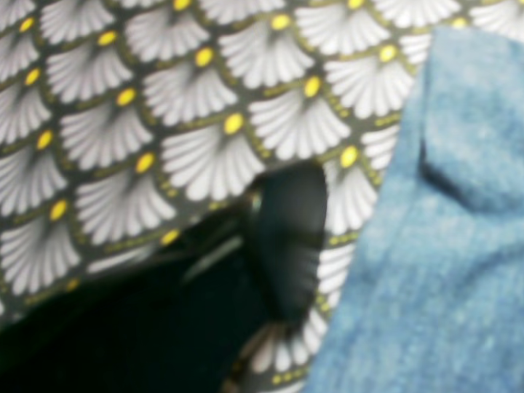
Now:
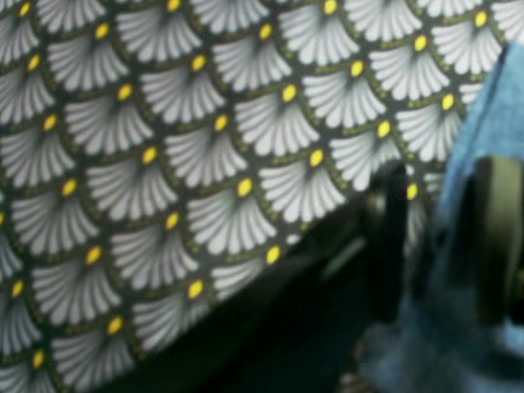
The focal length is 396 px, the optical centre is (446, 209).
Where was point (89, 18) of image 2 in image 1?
out of view
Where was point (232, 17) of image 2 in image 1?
out of view
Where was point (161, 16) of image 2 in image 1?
out of view
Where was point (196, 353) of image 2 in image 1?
on the gripper
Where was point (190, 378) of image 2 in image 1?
on the gripper
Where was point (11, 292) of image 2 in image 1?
out of view
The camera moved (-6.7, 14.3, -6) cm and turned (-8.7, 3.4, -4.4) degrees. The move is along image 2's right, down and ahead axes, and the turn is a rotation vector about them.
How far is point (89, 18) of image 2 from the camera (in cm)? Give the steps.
Same point in image 1: out of view, so can't triangulate
Depth by eye ≈ 15.6 cm
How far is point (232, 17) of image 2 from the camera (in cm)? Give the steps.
Same point in image 1: out of view, so can't triangulate
Depth by eye ≈ 15.9 cm
